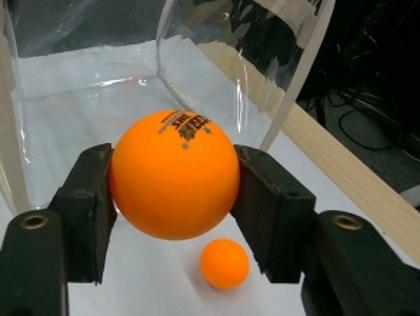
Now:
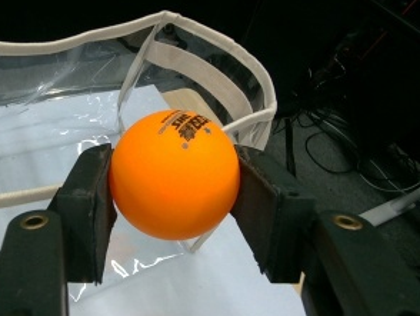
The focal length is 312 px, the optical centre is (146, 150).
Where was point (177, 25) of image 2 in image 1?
out of view
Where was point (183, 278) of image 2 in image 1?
hidden
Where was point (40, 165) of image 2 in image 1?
[83, 102]
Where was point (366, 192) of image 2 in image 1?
[411, 167]
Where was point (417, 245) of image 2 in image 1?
out of view
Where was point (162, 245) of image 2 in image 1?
hidden
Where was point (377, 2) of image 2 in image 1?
out of view
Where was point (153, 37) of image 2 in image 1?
out of view
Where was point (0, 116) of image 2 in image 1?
[40, 63]
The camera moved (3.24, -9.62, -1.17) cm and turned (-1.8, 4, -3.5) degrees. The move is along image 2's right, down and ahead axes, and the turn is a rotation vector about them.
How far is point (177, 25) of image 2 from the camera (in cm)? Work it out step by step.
Match in image 1: out of view, so can't triangulate
Depth ≈ 29.6 cm
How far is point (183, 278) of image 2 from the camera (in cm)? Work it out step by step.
Match in image 1: hidden, so can't triangulate
Depth ≈ 34.8 cm
